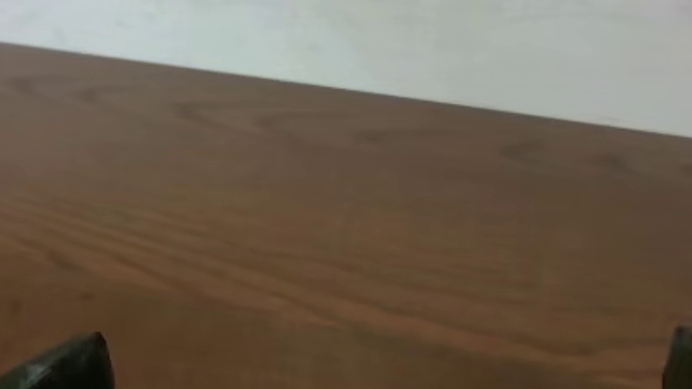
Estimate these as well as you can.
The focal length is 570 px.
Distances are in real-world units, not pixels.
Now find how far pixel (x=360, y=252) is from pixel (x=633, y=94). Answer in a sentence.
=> The real-world distance between pixel (x=633, y=94) and pixel (x=360, y=252) is approximately 347 mm.
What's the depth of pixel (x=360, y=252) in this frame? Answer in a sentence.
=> The estimated depth of pixel (x=360, y=252) from the camera is 390 mm.
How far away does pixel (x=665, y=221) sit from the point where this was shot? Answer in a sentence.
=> The camera sees pixel (x=665, y=221) at a depth of 428 mm.
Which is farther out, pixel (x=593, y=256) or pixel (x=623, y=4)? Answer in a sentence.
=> Checking pixel (x=593, y=256) against pixel (x=623, y=4), the farther from the camera turns out to be pixel (x=623, y=4).
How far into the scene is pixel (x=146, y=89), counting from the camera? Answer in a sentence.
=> From the lens, pixel (x=146, y=89) is about 613 mm away.
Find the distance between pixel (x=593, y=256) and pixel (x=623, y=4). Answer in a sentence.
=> The distance of pixel (x=593, y=256) from pixel (x=623, y=4) is about 263 mm.
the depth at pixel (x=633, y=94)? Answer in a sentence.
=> The camera depth at pixel (x=633, y=94) is 543 mm.
